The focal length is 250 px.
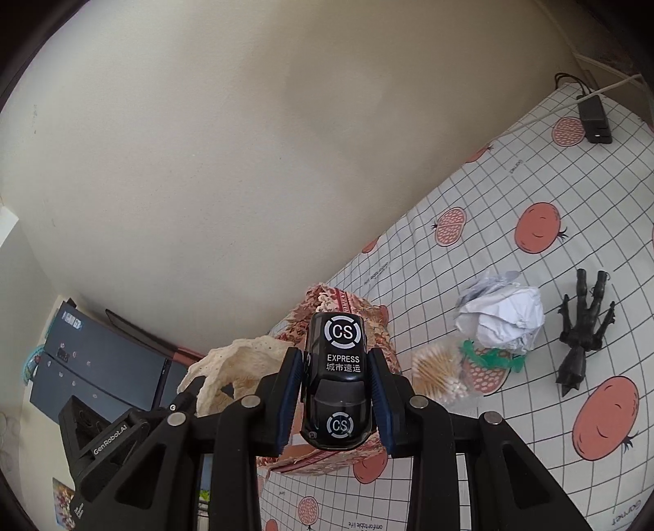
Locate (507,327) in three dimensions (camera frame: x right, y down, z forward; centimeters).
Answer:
(13.3, 3.0, 15.5)

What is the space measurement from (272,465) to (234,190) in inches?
22.15

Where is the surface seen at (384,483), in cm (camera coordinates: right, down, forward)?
(6.9, 25.2, 24.6)

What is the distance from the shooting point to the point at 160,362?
1.39 meters

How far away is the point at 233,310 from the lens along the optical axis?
989 mm

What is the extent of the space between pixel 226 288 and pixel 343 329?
2.800ft

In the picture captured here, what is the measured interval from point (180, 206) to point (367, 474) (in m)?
0.73

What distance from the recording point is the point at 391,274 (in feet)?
1.43

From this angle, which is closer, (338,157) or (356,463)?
(356,463)

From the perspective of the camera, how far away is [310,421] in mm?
95

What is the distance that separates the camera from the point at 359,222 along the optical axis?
58.0 centimetres

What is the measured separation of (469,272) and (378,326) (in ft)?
0.52

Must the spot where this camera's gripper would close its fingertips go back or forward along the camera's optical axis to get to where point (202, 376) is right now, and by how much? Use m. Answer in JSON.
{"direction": "forward", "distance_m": 0.046}

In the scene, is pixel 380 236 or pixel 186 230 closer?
pixel 380 236

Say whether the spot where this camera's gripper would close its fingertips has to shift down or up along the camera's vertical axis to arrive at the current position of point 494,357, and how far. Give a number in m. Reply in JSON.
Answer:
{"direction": "down", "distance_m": 0.032}

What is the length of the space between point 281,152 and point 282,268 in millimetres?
365

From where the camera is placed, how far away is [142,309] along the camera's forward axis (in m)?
1.15

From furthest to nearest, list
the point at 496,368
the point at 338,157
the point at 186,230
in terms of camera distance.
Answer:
the point at 186,230 → the point at 338,157 → the point at 496,368

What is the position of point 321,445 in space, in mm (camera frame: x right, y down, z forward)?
(-4, 67, 91)

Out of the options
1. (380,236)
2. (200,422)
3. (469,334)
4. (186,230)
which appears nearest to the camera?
(200,422)

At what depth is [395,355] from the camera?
34.3 cm

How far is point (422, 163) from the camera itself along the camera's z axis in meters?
0.44

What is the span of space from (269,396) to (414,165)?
498 mm

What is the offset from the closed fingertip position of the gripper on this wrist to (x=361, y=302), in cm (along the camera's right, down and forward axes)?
(4.6, -1.3, 27.0)

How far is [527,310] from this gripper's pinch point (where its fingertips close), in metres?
0.15

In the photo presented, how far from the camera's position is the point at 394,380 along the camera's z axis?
9.2 cm

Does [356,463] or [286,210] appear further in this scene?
[286,210]
